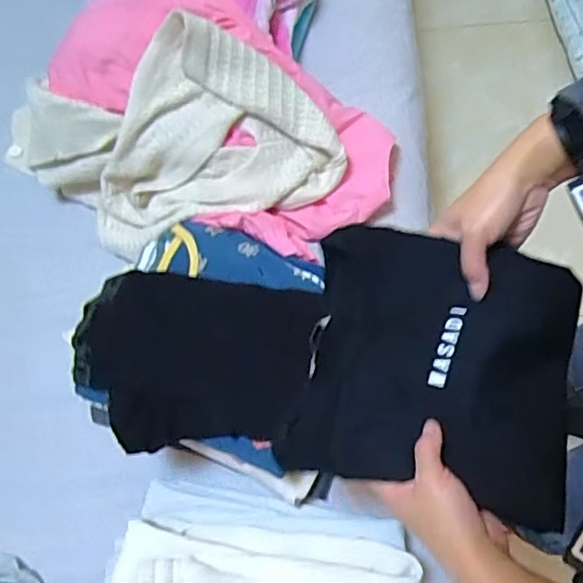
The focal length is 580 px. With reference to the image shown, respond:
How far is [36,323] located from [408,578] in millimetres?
621

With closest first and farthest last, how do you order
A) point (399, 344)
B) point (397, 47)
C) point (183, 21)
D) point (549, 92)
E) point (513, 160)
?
point (513, 160)
point (399, 344)
point (183, 21)
point (397, 47)
point (549, 92)

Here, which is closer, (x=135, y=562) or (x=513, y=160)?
(x=513, y=160)

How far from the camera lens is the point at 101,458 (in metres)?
0.81

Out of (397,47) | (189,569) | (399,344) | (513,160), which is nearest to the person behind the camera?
(513,160)

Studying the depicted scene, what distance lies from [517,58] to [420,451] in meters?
1.40

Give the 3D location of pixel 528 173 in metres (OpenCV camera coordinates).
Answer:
(0.178, -0.089, 0.426)

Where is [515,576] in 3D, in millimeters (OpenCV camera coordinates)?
(141, 180, 352)

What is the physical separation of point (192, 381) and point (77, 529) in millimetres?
291

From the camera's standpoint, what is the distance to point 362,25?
3.390 ft

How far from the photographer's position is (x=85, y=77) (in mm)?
808

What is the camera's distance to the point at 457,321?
0.45 metres

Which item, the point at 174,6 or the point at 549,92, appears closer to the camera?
the point at 174,6

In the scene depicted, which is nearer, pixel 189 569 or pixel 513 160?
pixel 513 160

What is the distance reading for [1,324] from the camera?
2.911ft

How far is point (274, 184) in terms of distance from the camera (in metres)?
0.83

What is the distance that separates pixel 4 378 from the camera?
853 millimetres

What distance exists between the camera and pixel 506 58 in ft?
4.94

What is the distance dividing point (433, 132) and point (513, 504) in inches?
47.67

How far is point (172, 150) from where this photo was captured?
0.82 meters

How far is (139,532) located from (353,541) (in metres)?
0.25

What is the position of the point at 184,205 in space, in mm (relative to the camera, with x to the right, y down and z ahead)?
(-147, -119, 831)

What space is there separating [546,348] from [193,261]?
0.44 m
